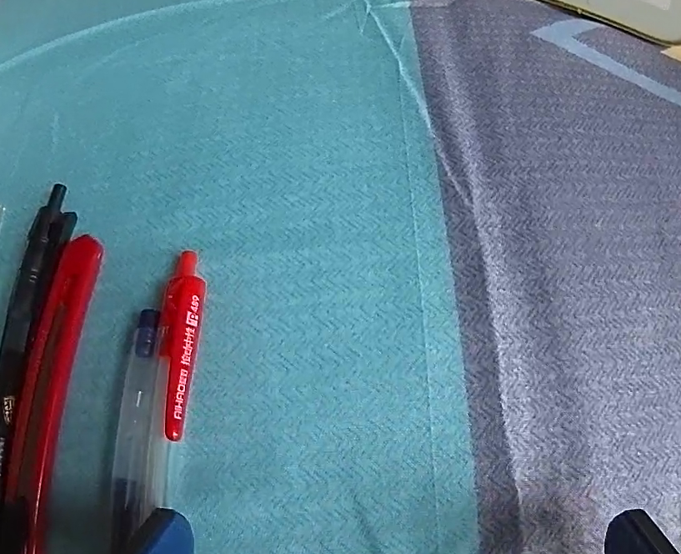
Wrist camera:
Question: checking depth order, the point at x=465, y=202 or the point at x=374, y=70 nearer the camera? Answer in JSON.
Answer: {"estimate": "point at x=465, y=202"}

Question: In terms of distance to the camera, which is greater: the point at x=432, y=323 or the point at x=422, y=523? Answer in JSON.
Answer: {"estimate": "point at x=432, y=323"}

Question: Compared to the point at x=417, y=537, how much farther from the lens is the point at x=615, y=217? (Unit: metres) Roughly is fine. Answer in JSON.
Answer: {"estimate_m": 0.04}

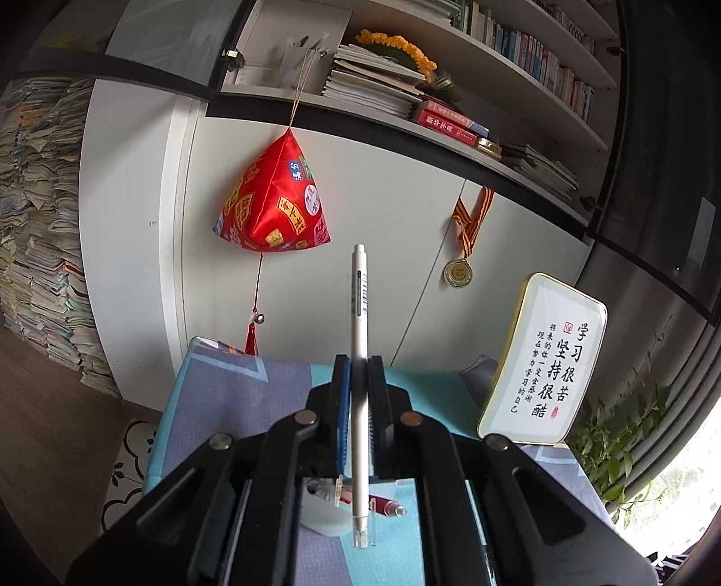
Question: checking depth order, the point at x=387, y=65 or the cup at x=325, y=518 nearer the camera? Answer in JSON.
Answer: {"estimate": "cup at x=325, y=518"}

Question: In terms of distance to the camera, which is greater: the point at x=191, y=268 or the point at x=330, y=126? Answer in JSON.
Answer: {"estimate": "point at x=191, y=268"}

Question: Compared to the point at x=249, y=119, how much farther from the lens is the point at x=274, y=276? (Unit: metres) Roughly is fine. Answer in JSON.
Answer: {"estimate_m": 0.14}

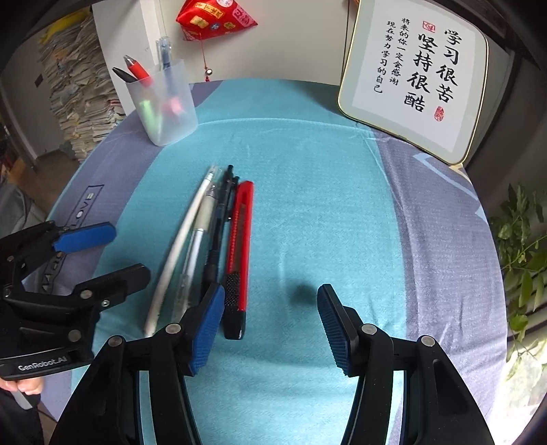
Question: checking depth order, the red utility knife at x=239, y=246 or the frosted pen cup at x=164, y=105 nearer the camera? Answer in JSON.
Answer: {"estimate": "red utility knife"}

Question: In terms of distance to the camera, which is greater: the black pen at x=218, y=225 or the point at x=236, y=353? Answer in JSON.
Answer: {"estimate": "black pen at x=218, y=225"}

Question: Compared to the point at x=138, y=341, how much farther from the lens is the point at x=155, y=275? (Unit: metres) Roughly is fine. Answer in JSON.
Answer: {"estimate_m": 0.07}

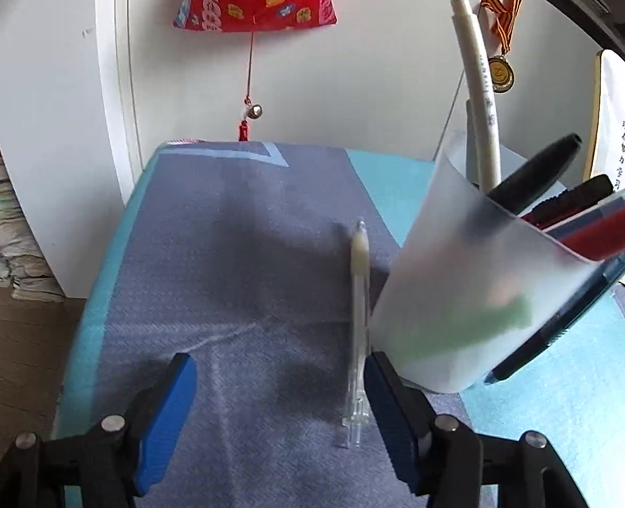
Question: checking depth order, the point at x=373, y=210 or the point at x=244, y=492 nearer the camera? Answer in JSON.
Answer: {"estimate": "point at x=244, y=492"}

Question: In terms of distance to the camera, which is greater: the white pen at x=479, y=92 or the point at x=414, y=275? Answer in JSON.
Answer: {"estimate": "point at x=414, y=275"}

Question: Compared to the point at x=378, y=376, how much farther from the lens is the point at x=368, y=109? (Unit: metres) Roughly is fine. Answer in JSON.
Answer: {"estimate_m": 0.38}

